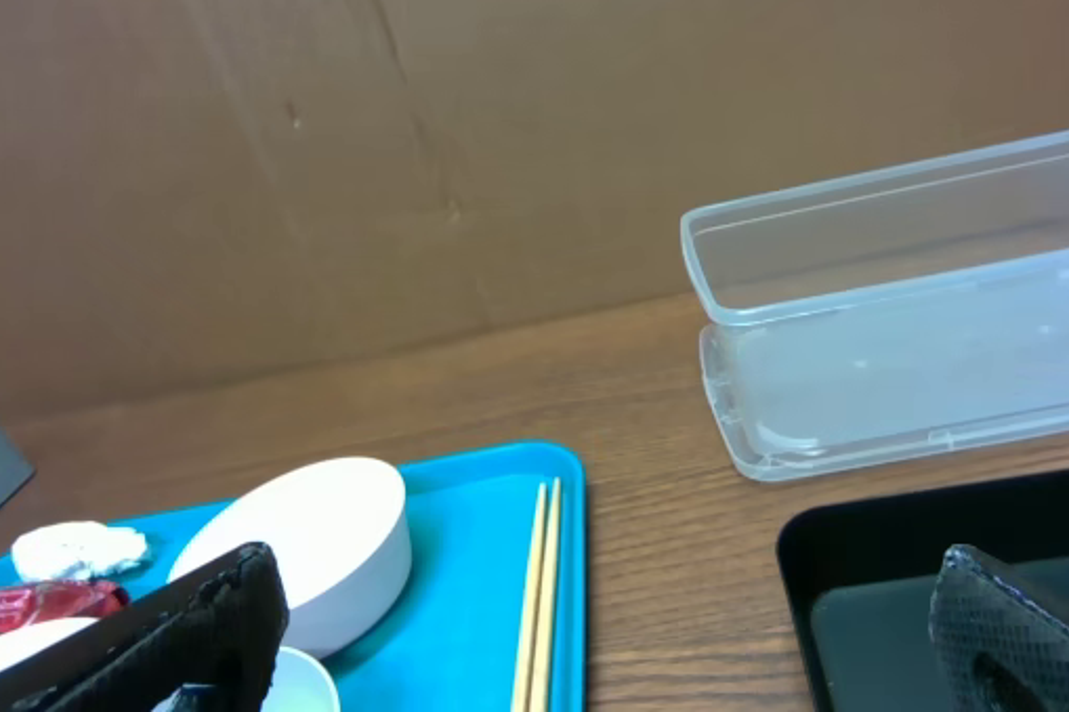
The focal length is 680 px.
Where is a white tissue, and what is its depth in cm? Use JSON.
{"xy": [80, 551], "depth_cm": 41.7}
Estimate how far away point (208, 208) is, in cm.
60.1
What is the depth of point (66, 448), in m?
0.63
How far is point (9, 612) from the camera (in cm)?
38.1
